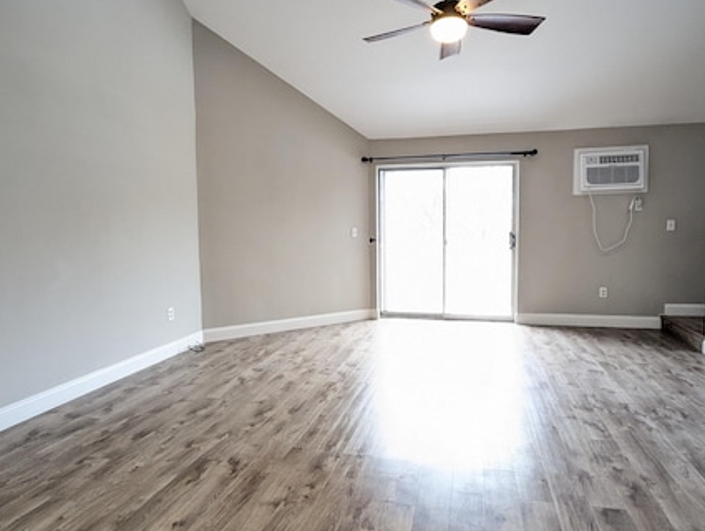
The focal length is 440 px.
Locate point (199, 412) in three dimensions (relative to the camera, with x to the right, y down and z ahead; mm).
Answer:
(-1005, 969, 3036)

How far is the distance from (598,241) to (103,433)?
5182 mm

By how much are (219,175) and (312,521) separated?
359 cm

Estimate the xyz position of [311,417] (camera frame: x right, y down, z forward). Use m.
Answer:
(-0.26, 0.97, 2.90)

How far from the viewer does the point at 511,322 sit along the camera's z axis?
216 inches

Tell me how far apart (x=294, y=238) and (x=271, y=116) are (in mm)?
1380

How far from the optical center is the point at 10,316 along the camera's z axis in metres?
2.86

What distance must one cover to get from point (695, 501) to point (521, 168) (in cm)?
408

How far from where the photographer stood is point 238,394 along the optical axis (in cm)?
334

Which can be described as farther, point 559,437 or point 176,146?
point 176,146

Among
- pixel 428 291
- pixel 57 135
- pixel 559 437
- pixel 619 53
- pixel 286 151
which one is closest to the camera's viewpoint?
pixel 559 437

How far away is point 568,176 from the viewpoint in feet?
16.7

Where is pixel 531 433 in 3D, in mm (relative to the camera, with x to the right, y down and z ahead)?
(1070, 989, 2574)

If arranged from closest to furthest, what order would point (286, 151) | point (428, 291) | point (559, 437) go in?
1. point (559, 437)
2. point (286, 151)
3. point (428, 291)

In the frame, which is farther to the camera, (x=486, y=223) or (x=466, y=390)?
(x=486, y=223)

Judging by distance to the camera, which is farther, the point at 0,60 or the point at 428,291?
the point at 428,291

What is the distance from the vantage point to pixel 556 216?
518 cm

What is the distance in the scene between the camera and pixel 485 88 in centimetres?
440

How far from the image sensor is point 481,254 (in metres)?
5.60

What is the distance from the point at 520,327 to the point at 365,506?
152 inches

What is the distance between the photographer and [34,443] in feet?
8.78

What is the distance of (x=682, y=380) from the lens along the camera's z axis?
3338 millimetres

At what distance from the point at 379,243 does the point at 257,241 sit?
168 cm
